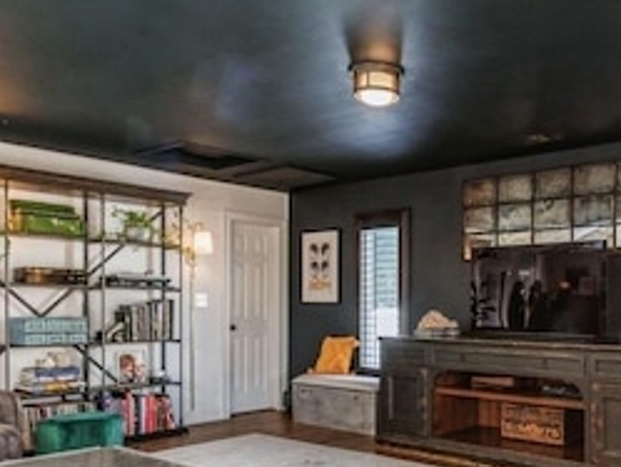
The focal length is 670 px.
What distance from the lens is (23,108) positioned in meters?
5.07

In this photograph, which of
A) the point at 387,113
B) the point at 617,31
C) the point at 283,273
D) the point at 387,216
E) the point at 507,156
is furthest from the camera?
the point at 283,273

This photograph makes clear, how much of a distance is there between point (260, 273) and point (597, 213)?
385 centimetres

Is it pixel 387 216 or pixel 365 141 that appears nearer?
pixel 365 141

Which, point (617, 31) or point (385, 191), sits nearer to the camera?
point (617, 31)

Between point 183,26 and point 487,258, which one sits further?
point 487,258

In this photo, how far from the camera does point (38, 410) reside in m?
5.85

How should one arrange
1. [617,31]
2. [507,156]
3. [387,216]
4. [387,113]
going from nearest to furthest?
[617,31] → [387,113] → [507,156] → [387,216]

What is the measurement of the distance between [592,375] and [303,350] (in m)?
3.84

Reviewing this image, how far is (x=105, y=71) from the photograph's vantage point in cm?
414

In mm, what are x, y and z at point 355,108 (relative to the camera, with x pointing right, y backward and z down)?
(330, -4485, -782)

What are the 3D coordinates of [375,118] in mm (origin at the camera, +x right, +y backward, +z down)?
(478, -4687, -758)

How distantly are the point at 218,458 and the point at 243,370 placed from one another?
2.12 metres

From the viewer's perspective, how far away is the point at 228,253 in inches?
287

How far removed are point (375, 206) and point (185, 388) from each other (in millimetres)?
2542

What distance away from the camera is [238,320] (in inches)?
288

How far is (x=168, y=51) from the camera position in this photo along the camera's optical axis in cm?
373

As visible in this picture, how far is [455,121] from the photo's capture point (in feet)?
15.1

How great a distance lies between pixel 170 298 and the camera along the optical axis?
675cm

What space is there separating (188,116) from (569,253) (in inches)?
111

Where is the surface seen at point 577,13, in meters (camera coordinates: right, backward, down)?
(1.15, -2.83, -0.93)

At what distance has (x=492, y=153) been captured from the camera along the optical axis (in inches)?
212

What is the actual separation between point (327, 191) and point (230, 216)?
1.02m
